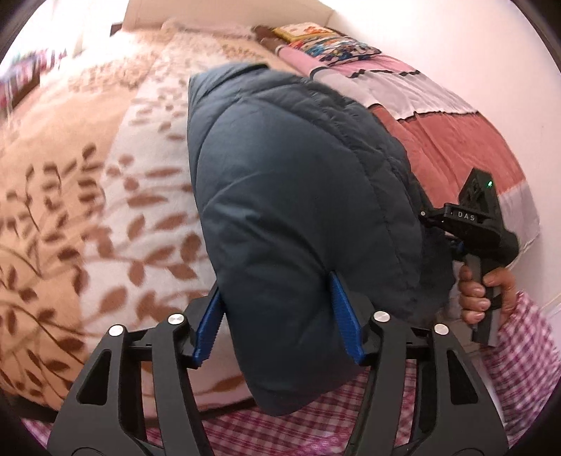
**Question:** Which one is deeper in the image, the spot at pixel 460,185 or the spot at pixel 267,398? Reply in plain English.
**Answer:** Probably the spot at pixel 460,185.

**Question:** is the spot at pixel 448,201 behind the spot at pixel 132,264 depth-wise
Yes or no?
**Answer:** Yes

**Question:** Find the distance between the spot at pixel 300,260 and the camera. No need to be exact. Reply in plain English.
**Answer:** 4 in from the camera.

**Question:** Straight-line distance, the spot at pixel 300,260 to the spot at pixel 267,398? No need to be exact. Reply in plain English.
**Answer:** Just about 3 in.

